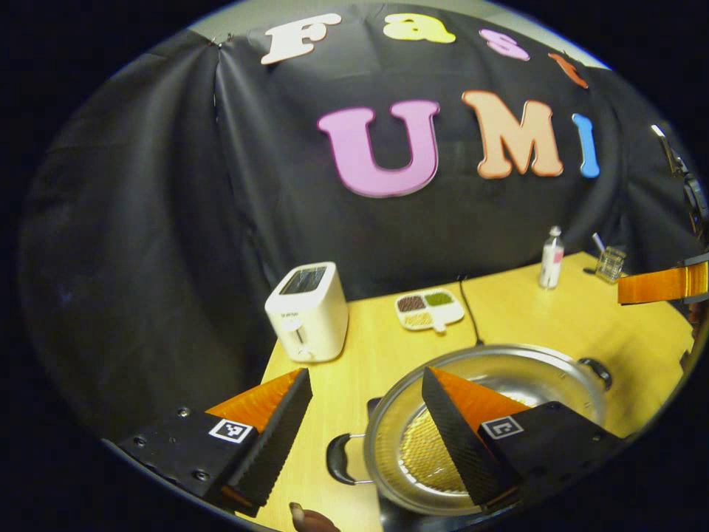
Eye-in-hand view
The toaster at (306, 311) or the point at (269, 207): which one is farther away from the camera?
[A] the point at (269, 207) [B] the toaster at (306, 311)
A

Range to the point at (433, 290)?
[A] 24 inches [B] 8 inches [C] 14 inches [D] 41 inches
A

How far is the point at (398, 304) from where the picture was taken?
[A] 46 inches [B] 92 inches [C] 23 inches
C

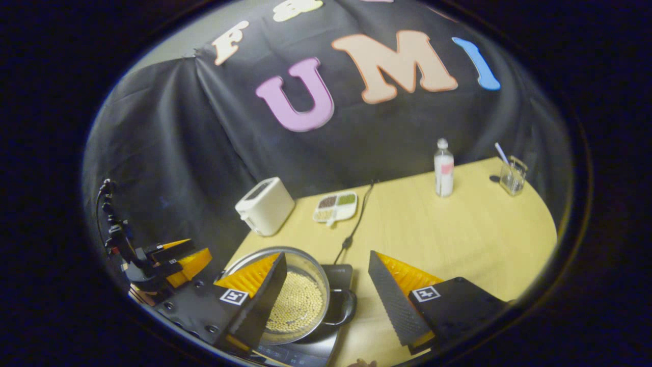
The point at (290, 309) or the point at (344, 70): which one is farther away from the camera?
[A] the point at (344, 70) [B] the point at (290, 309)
A

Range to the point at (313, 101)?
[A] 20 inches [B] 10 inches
A

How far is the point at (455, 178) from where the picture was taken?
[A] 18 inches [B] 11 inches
A

